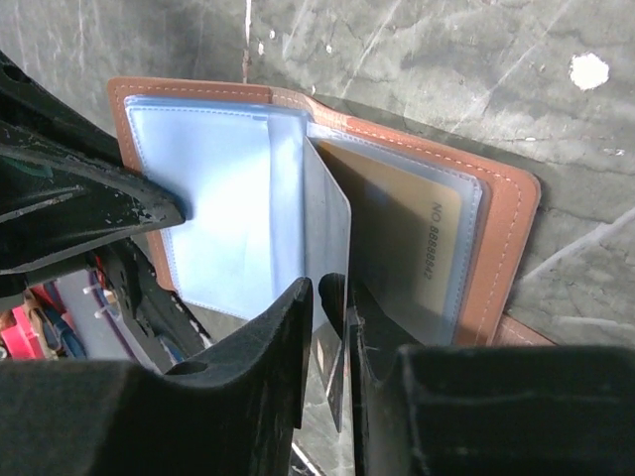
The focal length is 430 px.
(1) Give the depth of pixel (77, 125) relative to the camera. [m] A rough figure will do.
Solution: 0.18
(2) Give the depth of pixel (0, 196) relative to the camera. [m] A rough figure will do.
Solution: 0.17
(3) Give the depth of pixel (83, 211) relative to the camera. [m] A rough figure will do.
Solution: 0.18
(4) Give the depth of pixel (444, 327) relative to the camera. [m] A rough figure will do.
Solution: 0.13
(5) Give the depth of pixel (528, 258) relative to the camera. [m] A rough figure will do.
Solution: 0.11
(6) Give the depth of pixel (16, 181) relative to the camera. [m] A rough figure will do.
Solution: 0.17
